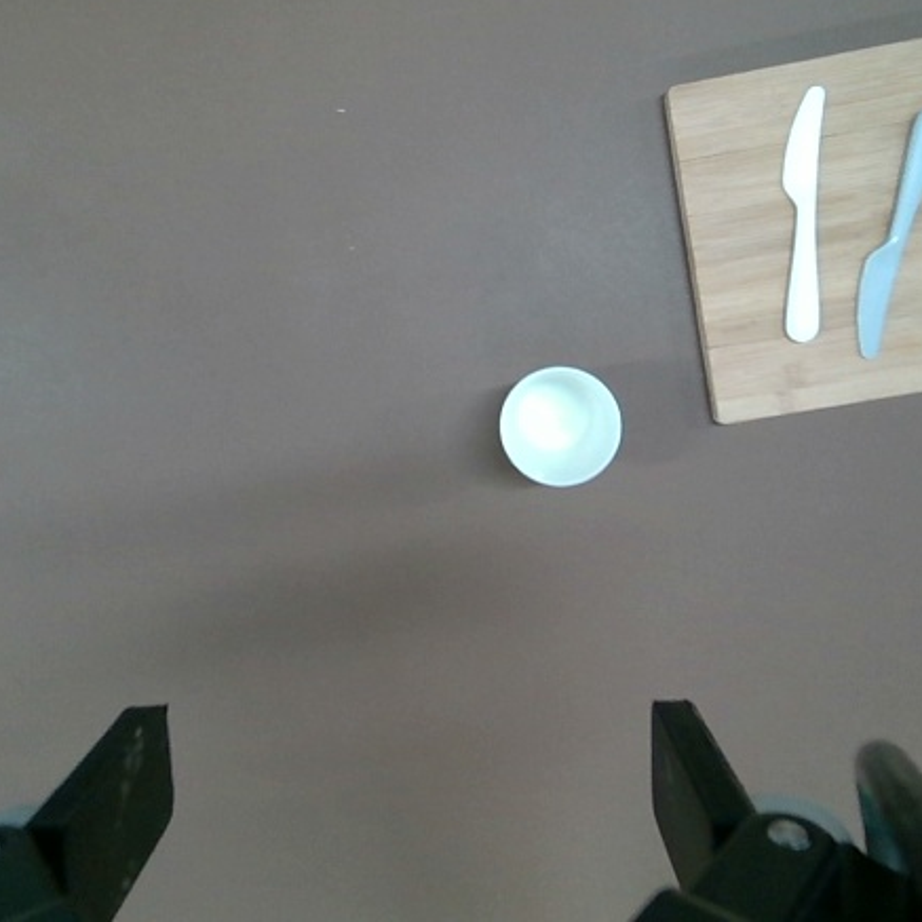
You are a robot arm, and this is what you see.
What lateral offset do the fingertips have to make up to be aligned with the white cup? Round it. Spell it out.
right: eight centimetres
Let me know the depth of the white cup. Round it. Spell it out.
fifty-seven centimetres
